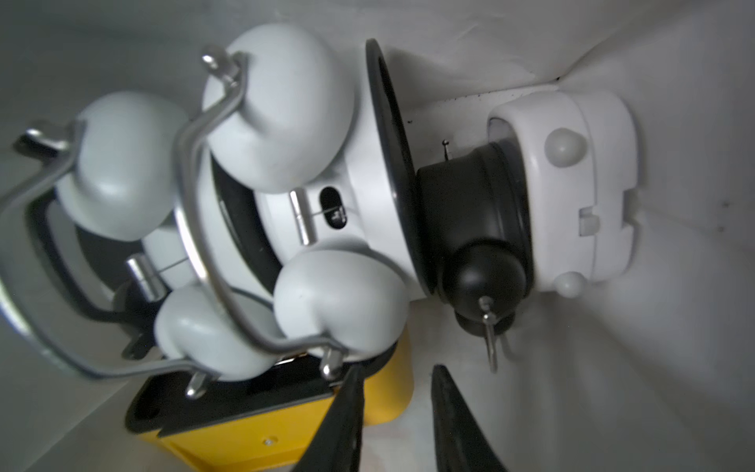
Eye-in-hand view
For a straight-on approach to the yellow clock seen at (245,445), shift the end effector 7.1 centimeters to the left and 5.7 centimeters down.
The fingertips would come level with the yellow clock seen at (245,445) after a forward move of 0.8 centimeters.
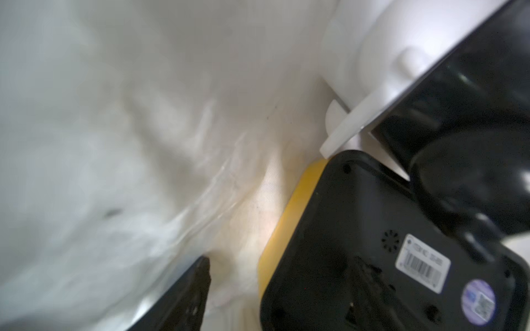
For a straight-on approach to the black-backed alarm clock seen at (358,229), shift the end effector 4.6 centimeters to the right and 1.2 centimeters up.
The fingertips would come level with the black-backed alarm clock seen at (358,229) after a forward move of 1.2 centimeters.
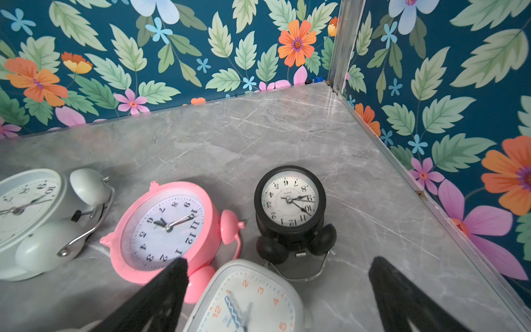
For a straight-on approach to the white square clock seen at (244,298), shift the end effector 2.5 centimeters to the left and 7.6 centimeters down.
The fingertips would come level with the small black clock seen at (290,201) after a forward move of 11.1 centimeters.
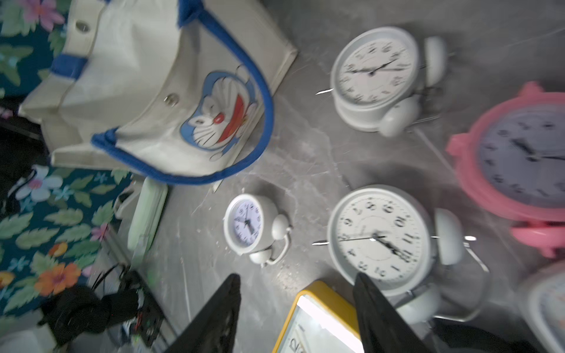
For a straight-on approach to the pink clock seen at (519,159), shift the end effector 20.0 centimeters to the right and 2.0 centimeters up.
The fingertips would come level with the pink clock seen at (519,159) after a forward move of 9.8 centimeters.
